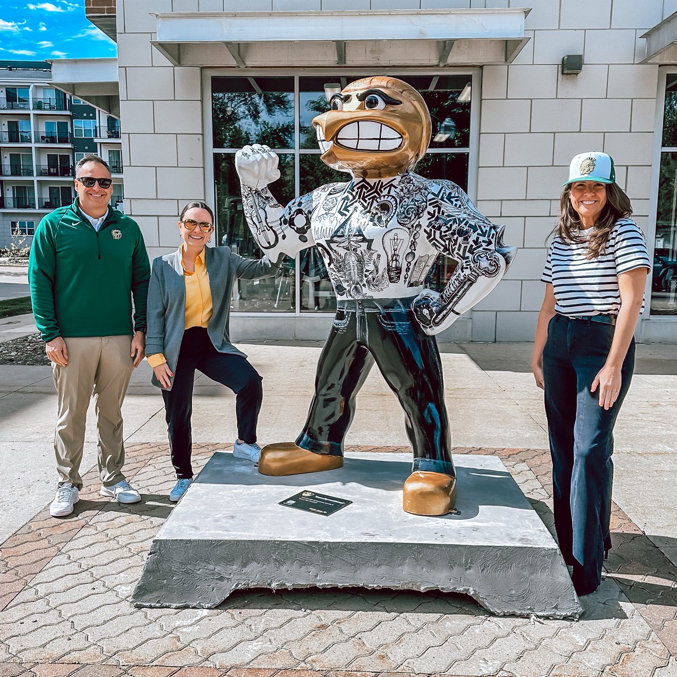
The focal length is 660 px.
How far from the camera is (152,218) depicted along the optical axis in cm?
853

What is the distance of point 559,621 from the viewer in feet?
8.52

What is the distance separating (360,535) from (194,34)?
260 inches

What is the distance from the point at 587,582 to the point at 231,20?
273 inches

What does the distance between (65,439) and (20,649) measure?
1.39 meters

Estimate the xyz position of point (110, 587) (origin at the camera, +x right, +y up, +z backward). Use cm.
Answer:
(-97, -106, -282)

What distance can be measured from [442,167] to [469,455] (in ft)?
18.9

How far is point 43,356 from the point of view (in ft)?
26.6

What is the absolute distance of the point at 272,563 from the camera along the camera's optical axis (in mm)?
2674

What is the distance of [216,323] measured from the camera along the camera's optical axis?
3.65m

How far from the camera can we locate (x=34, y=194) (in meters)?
51.2

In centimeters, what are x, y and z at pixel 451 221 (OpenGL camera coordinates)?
(50, 52, -295)

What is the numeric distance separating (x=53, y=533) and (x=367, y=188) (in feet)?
7.60

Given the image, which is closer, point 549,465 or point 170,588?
point 170,588

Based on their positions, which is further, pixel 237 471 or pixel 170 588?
pixel 237 471

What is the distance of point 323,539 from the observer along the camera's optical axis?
266 centimetres

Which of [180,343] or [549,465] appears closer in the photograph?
[180,343]

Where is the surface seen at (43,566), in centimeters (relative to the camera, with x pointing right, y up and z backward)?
(-133, -103, -300)

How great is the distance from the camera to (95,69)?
29.3ft

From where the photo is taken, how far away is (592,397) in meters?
2.62

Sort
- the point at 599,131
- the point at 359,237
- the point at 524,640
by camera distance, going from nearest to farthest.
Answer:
the point at 524,640, the point at 359,237, the point at 599,131

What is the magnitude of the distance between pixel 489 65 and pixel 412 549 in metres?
7.11

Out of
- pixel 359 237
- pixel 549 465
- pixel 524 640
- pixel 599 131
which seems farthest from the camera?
pixel 599 131
